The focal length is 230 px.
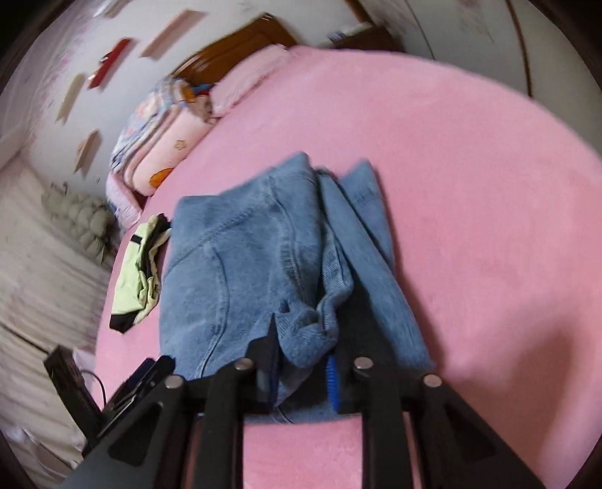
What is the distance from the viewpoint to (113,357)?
49.7cm

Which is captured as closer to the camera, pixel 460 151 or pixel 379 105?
pixel 460 151

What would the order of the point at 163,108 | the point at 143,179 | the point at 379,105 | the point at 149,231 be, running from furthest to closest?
the point at 143,179 → the point at 163,108 → the point at 149,231 → the point at 379,105

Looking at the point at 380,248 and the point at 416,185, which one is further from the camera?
the point at 416,185

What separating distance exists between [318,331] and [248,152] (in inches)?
18.76

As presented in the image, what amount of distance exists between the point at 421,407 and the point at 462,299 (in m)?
0.091

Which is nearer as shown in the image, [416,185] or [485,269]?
[485,269]

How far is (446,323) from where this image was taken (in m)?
0.116

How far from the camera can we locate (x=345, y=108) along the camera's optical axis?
0.321 m

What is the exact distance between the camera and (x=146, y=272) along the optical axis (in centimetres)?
43.1

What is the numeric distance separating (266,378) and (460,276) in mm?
129

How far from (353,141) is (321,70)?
49.2cm

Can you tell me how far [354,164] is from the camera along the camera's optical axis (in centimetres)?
23.8

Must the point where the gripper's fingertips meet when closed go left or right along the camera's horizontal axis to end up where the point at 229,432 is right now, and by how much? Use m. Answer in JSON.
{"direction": "left", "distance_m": 0.020}

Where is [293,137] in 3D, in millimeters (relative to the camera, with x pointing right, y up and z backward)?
(-14, 217, -371)

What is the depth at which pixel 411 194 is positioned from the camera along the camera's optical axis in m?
0.174

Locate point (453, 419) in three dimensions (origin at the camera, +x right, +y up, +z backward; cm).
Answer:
(4.7, -4.9, -4.6)

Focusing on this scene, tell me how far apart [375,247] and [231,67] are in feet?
5.570

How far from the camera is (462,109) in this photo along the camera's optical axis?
0.174 m

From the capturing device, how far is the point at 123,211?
1.121 meters

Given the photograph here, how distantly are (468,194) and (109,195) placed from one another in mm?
1665

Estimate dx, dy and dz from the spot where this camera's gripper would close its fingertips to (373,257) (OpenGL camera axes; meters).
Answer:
(0.042, 0.037, -0.005)

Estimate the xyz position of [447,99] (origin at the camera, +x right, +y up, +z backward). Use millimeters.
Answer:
(186, 204, -194)

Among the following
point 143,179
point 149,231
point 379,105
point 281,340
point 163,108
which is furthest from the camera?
point 143,179

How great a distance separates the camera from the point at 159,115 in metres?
0.850

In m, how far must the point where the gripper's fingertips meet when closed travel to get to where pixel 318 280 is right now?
0.026

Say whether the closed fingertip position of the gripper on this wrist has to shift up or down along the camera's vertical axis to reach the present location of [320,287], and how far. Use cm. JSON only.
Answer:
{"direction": "up", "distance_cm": 2.1}
